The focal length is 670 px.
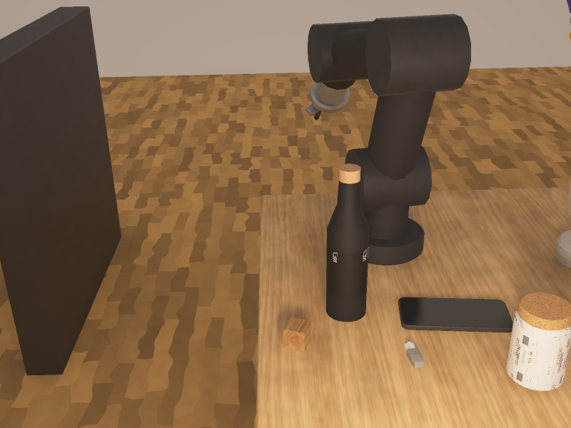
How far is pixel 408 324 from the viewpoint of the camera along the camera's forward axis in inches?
37.69

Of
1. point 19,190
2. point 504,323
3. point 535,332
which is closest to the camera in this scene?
point 535,332

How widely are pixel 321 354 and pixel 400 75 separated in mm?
395

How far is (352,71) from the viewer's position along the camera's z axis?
114.7 cm

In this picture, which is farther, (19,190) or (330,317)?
(19,190)

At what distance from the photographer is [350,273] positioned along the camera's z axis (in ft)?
3.095

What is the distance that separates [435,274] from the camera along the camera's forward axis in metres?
1.097

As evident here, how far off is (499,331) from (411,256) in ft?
0.735

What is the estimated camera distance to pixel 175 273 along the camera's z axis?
248.9cm

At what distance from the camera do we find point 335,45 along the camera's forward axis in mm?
1190

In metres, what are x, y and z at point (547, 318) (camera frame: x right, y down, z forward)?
(0.311, 0.124, 0.792)

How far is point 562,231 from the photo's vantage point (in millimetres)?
1226

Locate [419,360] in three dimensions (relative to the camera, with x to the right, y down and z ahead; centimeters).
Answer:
(17.6, 19.3, 87.8)

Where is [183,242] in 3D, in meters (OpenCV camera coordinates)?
(-0.414, 0.115, 2.714)

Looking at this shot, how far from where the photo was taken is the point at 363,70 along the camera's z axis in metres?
1.077

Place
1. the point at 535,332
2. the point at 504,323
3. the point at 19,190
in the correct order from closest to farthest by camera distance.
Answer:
1. the point at 535,332
2. the point at 504,323
3. the point at 19,190

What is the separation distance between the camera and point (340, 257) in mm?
935

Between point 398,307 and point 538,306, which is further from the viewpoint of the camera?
point 398,307

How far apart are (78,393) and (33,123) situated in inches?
30.17

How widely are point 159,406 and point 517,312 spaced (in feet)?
4.152

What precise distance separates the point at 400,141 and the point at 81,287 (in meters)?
1.472

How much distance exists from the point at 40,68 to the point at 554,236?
1401 mm
